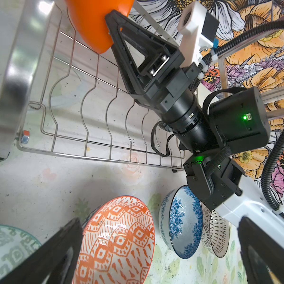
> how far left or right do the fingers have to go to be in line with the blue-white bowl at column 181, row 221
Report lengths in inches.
right 1.9
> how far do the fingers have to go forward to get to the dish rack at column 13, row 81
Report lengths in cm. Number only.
2.7
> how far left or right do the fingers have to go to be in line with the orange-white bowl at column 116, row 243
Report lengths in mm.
left 65
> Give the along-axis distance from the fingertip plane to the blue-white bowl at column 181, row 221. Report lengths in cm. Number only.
17.7
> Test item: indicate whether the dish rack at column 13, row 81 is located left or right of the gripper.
left
